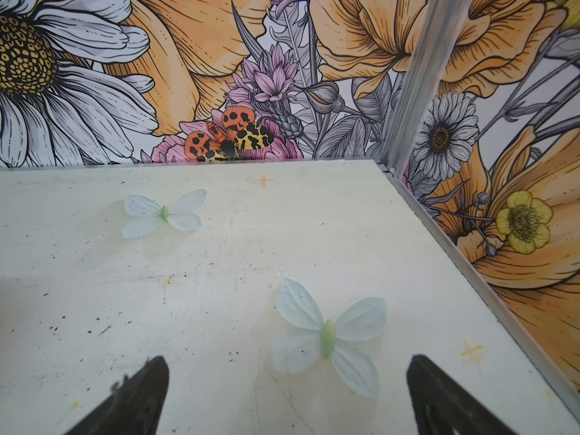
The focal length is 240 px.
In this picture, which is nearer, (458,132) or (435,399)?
(435,399)

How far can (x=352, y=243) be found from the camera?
0.965ft

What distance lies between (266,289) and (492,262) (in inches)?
11.64

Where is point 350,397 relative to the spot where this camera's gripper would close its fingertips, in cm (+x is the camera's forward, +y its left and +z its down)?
(8.6, -4.7, 7.3)

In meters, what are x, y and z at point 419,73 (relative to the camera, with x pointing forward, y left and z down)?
(0.399, -0.207, -0.215)

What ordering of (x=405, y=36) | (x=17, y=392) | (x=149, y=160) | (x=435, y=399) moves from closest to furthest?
(x=435, y=399) → (x=17, y=392) → (x=405, y=36) → (x=149, y=160)

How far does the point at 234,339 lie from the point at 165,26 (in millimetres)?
369

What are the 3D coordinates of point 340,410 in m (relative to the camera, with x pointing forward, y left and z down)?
(0.173, -0.037, 0.132)

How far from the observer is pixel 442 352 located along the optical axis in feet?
0.680

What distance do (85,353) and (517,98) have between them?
1.597ft

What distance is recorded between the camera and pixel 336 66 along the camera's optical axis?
1.281 feet

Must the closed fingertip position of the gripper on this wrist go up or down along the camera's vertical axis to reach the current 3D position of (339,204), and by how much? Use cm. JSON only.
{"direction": "up", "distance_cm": 7.1}

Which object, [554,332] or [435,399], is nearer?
[435,399]

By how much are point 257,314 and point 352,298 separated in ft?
0.311

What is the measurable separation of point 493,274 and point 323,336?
0.256 meters

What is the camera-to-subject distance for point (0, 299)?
21.8 cm

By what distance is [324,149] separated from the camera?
1.557 ft

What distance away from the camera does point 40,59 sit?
32.2cm

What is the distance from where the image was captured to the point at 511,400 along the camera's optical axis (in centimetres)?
18.4

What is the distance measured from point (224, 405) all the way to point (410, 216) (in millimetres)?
298

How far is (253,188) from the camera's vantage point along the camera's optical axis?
0.360m

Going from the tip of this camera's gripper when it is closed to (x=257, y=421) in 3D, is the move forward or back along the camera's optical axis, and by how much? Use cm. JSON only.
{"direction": "forward", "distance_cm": 7.3}

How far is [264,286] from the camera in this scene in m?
0.244

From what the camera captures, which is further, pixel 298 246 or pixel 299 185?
pixel 299 185

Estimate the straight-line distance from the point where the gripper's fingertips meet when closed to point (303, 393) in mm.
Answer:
112

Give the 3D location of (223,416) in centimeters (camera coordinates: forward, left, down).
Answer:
(16.6, 4.7, 13.1)

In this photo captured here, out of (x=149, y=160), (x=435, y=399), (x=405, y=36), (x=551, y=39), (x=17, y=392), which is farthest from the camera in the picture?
(x=149, y=160)
